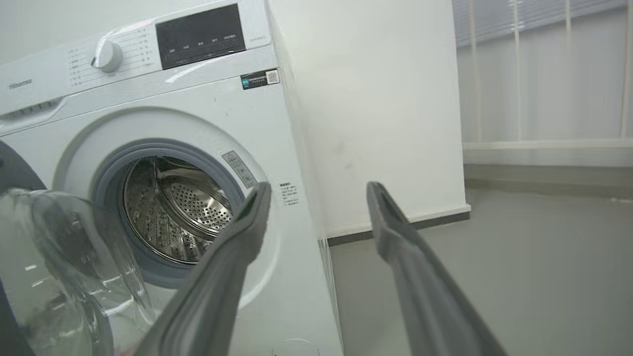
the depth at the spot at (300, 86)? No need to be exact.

Somewhere near 99cm.

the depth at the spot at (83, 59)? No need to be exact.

Somewhere near 43cm.

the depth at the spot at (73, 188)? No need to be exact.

Somewhere near 50cm.

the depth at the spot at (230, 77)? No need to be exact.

Somewhere near 43cm.

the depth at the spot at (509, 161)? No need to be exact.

Somewhere near 142cm.

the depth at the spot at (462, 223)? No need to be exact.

Somewhere near 113cm.

